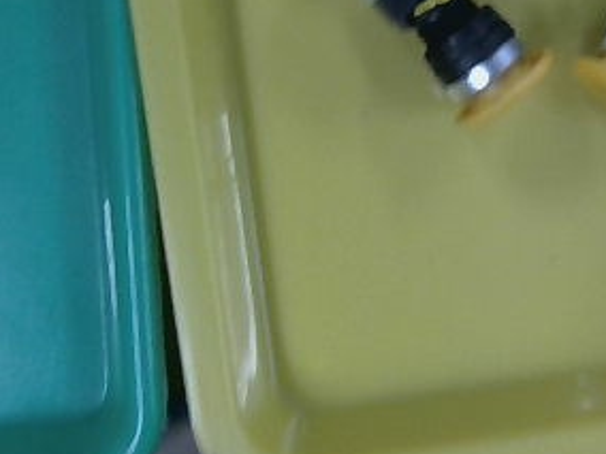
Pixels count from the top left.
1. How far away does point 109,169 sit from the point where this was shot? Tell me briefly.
Close to 0.318 m.
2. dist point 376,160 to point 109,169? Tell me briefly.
Looks like 0.084 m.
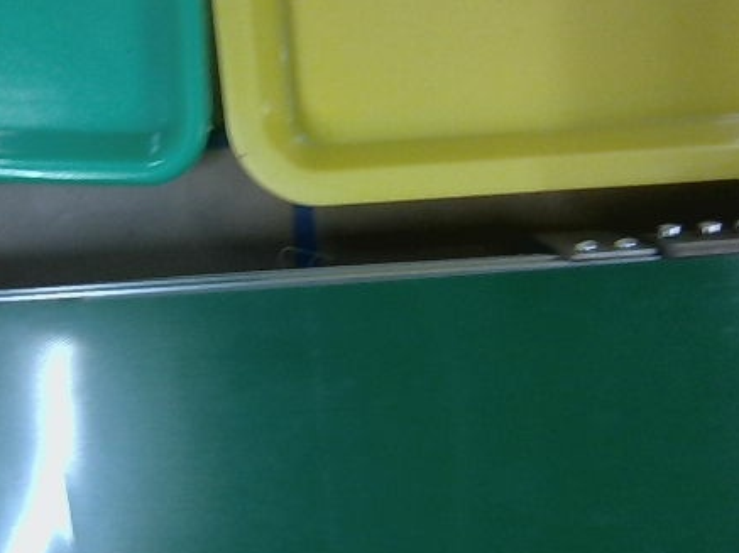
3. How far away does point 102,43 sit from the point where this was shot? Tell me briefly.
Close to 0.340 m.
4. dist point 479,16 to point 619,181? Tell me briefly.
Looks like 0.091 m.
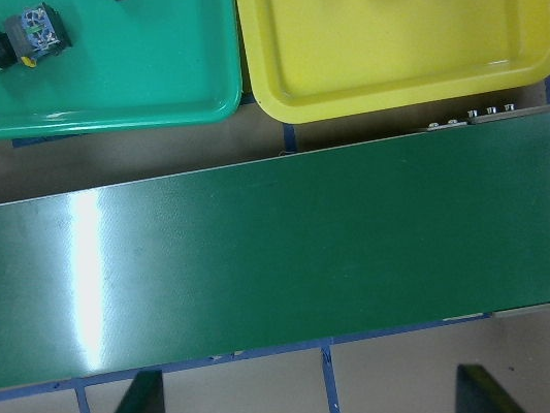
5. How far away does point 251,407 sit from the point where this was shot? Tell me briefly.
Close to 0.476 m.
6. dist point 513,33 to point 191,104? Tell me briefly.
Looks like 0.287 m.
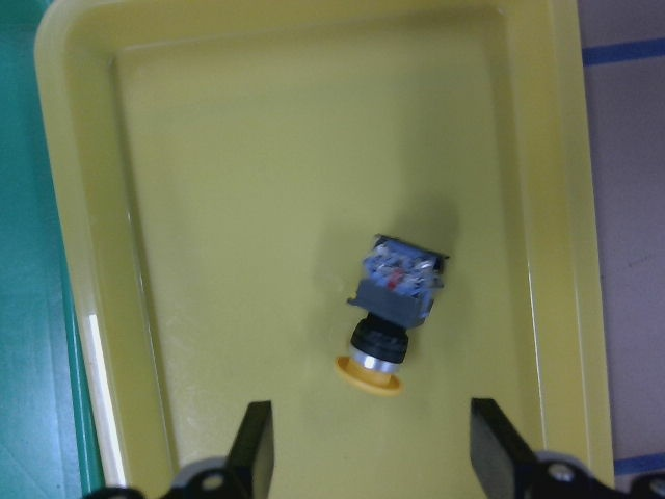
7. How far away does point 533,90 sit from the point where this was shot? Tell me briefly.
Close to 0.258 m.
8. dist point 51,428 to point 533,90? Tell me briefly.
Looks like 0.332 m.
